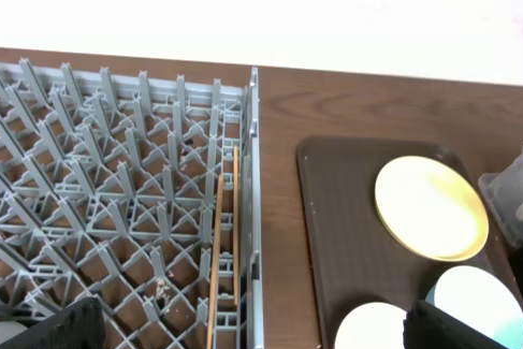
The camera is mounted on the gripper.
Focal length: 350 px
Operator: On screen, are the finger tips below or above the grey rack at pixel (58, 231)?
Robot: The finger tips appear below the grey rack at pixel (58, 231) in the frame.
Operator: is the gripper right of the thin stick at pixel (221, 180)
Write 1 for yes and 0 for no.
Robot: 1
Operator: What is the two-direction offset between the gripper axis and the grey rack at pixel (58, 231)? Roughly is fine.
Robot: Move the gripper 25cm left and 16cm down.
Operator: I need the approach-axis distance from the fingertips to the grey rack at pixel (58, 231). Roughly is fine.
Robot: Estimated 30cm.
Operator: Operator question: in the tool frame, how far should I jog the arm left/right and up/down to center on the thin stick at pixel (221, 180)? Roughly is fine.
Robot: Go 5cm left and 13cm down.
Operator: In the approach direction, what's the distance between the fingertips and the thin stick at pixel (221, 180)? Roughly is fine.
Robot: Still 39cm.
